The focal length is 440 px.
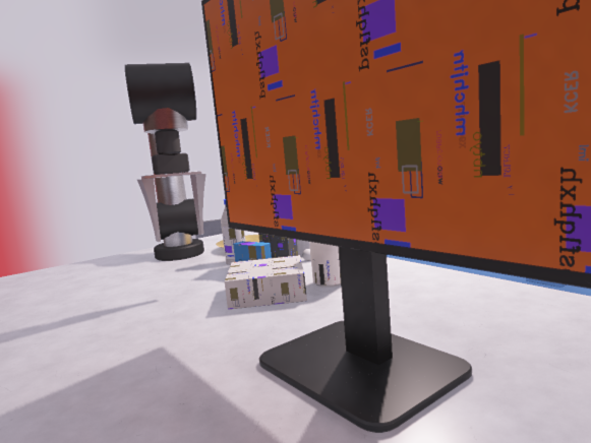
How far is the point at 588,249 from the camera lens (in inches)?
11.86

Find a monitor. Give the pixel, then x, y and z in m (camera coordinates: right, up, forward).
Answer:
[421,153], at (0.115, 0.062, 0.399)

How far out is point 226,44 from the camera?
2.087ft

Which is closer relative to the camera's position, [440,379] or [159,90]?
[440,379]

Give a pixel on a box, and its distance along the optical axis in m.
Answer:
(266, 282), 0.770 m

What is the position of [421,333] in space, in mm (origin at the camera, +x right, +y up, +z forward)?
(175, -156, 602)

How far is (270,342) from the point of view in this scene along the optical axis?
2.034 feet

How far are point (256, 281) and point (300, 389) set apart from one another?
0.308m

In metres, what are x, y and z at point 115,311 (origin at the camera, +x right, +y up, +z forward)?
(-0.338, -0.169, 0.824)

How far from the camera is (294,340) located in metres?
0.595

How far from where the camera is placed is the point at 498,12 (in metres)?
0.325

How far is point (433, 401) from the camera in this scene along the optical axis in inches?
17.18

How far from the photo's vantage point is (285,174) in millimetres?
574

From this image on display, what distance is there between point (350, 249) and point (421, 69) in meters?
0.215

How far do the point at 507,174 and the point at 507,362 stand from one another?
0.897 ft

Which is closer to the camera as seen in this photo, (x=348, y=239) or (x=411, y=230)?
(x=411, y=230)

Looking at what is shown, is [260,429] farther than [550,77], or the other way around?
[260,429]

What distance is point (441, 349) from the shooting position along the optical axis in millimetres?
552

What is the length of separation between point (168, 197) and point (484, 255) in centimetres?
100.5
